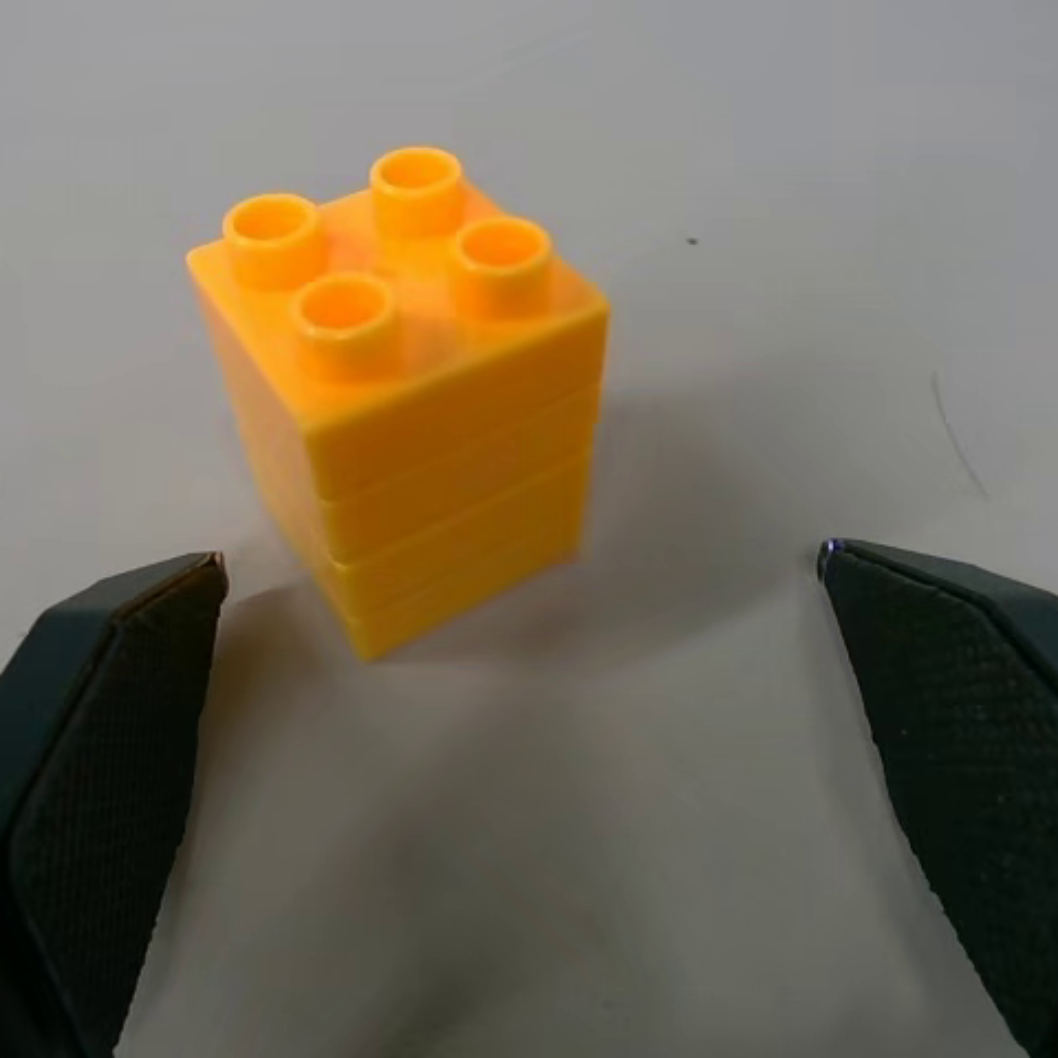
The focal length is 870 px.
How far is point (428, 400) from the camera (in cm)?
7.8
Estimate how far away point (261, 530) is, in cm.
11.5
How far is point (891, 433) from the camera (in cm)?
12.0
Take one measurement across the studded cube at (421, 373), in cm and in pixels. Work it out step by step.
Actual size ~ 4.9 cm
Opposite edges: (333, 204), (528, 577)
Apparent size = sqrt((528 - 333)**2 + (577 - 204)**2) = 421 px
